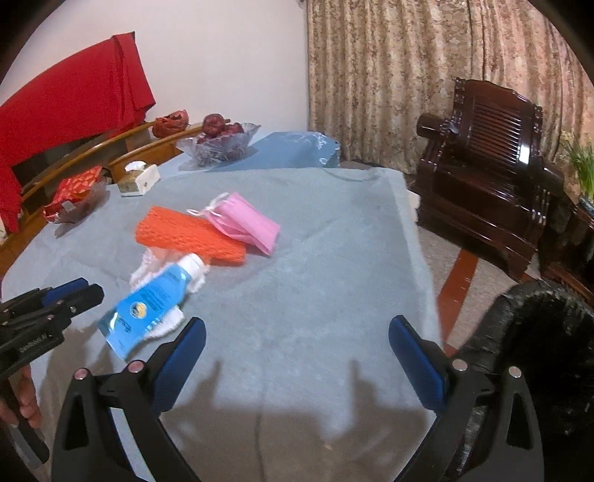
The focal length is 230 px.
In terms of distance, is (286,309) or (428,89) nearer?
(286,309)

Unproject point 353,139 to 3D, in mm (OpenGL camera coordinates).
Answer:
(567, 1142, -2055)

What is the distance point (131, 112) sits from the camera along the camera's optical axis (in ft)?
2.711

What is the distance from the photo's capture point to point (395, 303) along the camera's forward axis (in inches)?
7.11

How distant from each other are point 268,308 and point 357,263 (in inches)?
4.15

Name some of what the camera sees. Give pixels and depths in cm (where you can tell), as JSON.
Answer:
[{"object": "grey-blue tablecloth", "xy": [316, 278], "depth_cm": 22.9}, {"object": "black bin bag", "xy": [538, 352]}, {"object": "dark wooden armchair", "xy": [490, 182]}, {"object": "white cap", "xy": [192, 265], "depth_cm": 22.7}, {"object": "pink face mask", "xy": [245, 221], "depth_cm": 25.0}, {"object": "crumpled white tissue", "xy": [149, 269], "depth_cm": 21.5}]

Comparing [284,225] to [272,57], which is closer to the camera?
[284,225]

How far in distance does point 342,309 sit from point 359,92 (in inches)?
88.50

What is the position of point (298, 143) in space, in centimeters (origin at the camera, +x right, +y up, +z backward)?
(0.3, 38.6, -74.1)

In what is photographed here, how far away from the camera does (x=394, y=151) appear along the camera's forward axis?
1.845m

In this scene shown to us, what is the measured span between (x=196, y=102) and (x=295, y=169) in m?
1.601

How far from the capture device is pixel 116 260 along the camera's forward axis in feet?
0.922

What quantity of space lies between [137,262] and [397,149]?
7.056 feet

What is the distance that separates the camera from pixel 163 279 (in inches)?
7.88

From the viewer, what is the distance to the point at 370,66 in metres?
1.474

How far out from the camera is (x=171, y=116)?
1.095 meters

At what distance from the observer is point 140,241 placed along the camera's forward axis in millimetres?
221

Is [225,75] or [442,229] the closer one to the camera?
[442,229]
